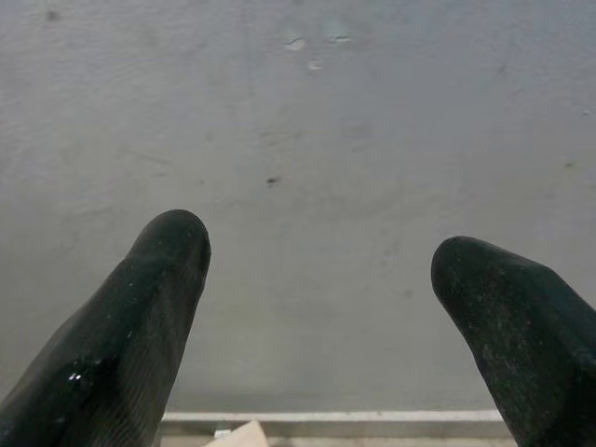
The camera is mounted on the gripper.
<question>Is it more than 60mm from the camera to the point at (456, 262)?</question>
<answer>yes</answer>
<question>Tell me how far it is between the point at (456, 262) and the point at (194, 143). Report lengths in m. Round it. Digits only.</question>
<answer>0.37</answer>
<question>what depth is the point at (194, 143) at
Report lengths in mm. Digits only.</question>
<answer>412</answer>
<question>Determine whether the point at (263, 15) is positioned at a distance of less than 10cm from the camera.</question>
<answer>no</answer>
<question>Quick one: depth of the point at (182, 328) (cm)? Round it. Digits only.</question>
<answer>8</answer>
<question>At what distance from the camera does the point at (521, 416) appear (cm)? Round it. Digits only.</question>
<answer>7</answer>
